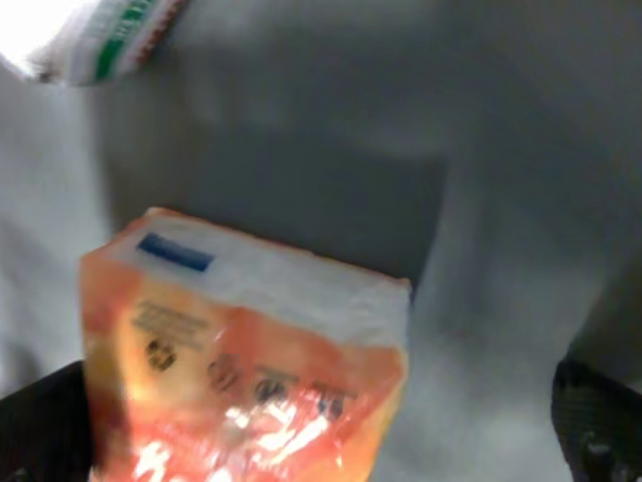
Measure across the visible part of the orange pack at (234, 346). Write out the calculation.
True size ≈ 5.1 cm
Opposite edges: (85, 346), (404, 346)
Size in the image = 404 - 85 = 319 px
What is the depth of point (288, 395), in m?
0.067
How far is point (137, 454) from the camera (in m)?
0.076
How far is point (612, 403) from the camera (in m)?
0.076
